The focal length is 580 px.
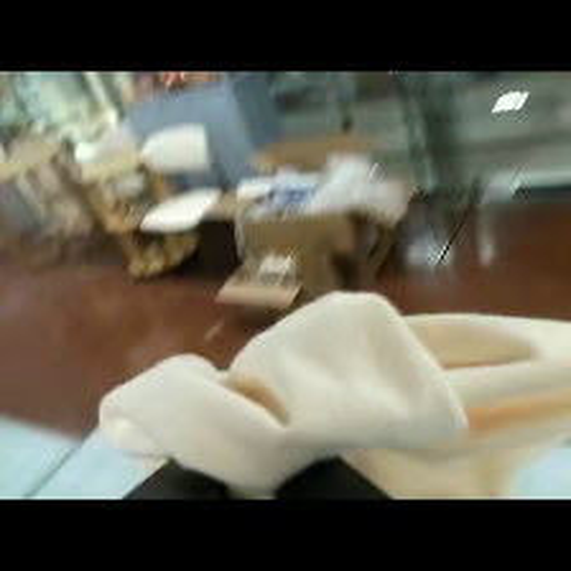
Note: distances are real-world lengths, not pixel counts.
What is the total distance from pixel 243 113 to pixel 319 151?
10.37 inches

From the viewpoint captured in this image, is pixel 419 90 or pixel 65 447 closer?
pixel 65 447

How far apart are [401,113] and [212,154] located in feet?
1.990

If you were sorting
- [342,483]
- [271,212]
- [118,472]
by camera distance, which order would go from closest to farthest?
[342,483]
[118,472]
[271,212]

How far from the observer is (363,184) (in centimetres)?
151.2

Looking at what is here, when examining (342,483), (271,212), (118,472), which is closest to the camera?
(342,483)

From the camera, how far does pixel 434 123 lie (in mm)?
1713

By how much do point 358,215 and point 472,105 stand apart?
0.525m

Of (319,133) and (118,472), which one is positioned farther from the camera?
(319,133)

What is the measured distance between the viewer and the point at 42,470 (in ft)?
3.238

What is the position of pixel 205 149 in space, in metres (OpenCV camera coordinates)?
(-0.138, -0.554, 1.914)

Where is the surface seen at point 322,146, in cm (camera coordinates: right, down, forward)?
(22.8, -52.1, 177.5)

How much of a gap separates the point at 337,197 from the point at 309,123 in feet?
1.552

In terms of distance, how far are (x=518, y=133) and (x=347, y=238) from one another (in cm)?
64.0

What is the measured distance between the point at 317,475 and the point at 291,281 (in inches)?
55.53

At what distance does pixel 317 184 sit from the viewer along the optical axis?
159.2 cm

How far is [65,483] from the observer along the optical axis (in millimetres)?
943

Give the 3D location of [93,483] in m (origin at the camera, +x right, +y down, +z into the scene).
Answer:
(-0.243, 0.260, 0.920)

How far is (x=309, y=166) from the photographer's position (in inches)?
67.50

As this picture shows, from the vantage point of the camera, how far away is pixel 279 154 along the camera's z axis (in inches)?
72.16

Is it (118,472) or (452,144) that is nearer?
(118,472)

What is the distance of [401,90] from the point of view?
5.531 feet

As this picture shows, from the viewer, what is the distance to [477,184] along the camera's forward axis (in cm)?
179.3
